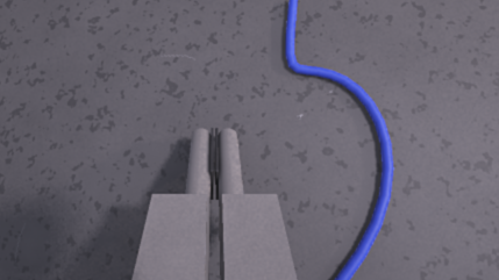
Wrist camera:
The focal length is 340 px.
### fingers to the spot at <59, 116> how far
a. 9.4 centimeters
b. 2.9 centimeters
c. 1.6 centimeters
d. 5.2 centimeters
a.

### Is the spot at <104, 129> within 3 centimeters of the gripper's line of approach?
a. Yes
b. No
b.

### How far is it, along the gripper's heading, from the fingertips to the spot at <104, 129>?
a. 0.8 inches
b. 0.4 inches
a.

